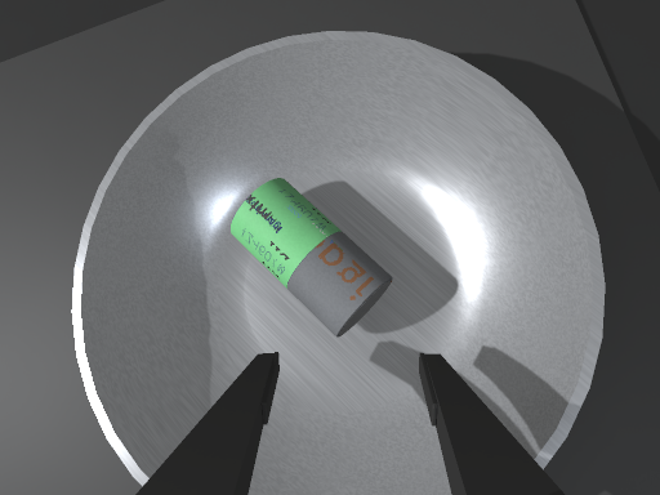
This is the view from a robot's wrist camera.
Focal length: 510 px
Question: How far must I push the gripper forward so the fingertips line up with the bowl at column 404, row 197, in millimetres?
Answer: About 47 mm.

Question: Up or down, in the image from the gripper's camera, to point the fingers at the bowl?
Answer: Up.

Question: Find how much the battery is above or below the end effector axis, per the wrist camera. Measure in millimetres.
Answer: 26 mm up.

